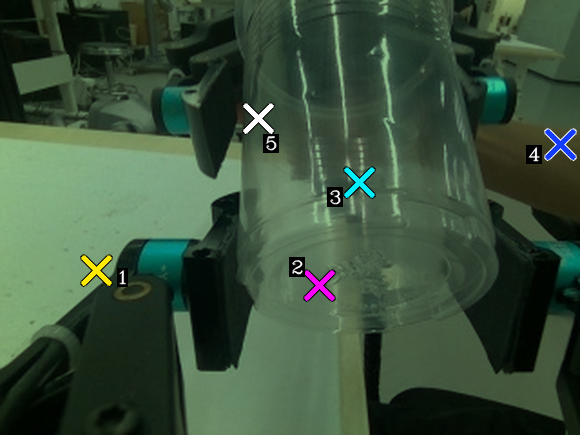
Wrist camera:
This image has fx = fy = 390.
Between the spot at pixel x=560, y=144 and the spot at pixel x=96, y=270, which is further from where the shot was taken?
spot at pixel x=96, y=270

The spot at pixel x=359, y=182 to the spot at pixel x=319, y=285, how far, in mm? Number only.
24

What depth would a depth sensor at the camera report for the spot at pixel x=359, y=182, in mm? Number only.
74

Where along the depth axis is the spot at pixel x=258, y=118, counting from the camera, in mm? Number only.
91

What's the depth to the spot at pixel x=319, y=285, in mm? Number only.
82

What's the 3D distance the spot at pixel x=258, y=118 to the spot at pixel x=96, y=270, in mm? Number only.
275

